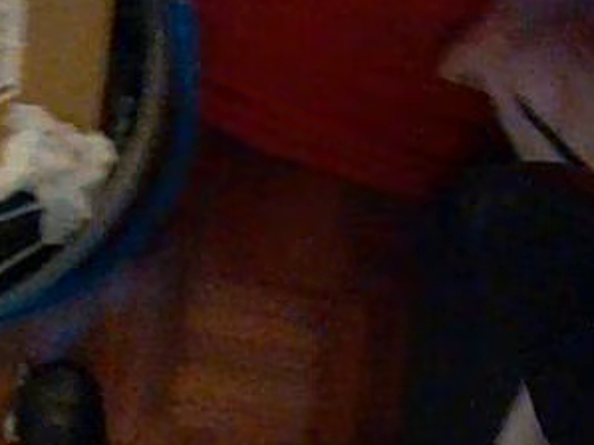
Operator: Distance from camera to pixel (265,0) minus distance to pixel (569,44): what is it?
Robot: 0.077 m.
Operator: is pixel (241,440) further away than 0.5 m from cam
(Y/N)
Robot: Y.
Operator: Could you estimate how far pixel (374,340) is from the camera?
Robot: 0.657 m.
